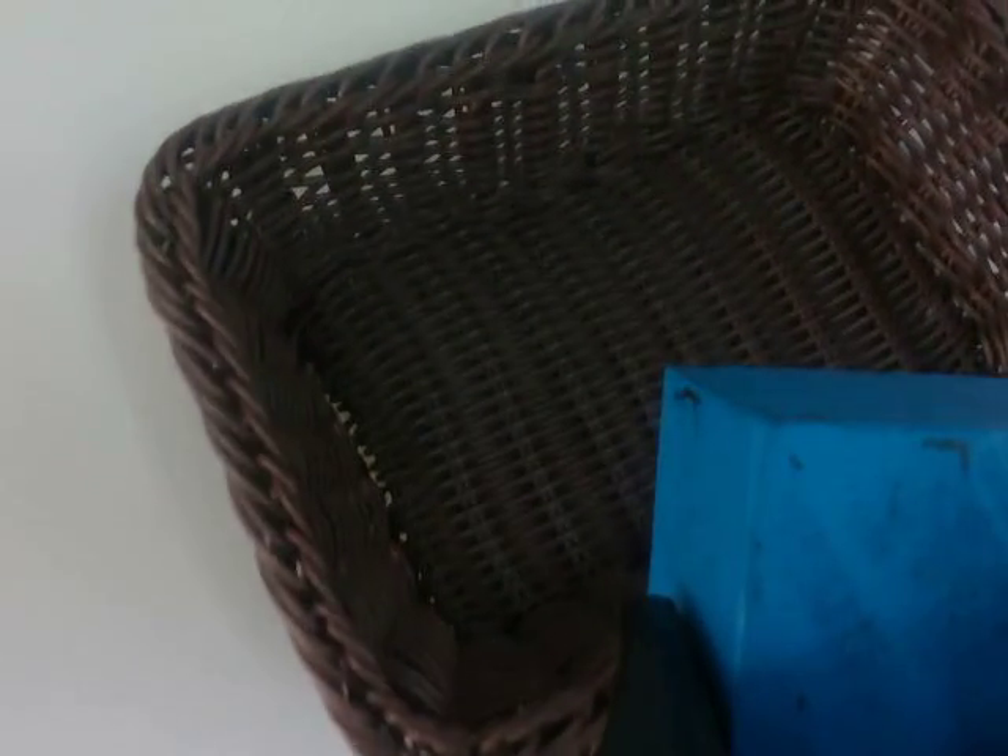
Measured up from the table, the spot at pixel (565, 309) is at 1.6 cm.
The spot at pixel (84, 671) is 0.0 cm above the table.
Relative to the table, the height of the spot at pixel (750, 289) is 1.6 cm.
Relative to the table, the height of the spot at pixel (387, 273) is 1.5 cm.
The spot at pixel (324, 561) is 6.9 cm above the table.
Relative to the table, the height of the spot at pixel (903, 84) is 3.8 cm.
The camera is 31.5 cm above the table.
